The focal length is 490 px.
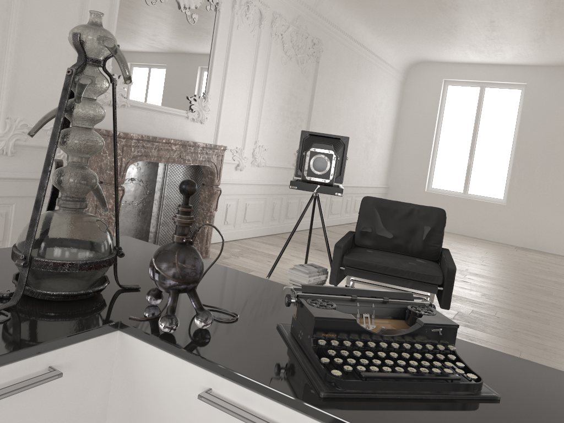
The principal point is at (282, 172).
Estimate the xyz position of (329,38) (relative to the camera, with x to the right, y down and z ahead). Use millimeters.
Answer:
(785, -2202, 8018)

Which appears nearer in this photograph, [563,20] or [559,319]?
[559,319]

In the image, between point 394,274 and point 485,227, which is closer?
point 394,274

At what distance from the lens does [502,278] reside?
21.6ft

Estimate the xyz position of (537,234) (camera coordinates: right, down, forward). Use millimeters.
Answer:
(5328, 1290, 10162)

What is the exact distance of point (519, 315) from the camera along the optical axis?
4871mm

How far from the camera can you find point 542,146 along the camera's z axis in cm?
1017

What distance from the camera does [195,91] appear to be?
5443mm

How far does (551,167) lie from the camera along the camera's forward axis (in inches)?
396

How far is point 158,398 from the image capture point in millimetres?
959

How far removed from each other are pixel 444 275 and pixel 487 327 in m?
0.87

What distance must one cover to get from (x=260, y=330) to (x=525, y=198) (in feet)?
34.7

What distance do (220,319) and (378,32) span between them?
29.1 ft

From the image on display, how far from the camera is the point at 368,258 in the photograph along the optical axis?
3.99 meters

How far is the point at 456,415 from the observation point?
2.73 feet

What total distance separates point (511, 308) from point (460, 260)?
2453 mm

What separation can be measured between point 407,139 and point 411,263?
8040 millimetres

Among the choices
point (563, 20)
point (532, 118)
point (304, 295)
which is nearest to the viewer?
point (304, 295)

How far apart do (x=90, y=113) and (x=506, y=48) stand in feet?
31.8

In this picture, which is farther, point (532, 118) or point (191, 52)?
point (532, 118)

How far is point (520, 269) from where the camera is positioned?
756cm

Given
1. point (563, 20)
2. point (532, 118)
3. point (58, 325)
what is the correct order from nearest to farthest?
point (58, 325), point (563, 20), point (532, 118)

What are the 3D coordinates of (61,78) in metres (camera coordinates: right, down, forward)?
(-1.82, -0.78, 4.02)
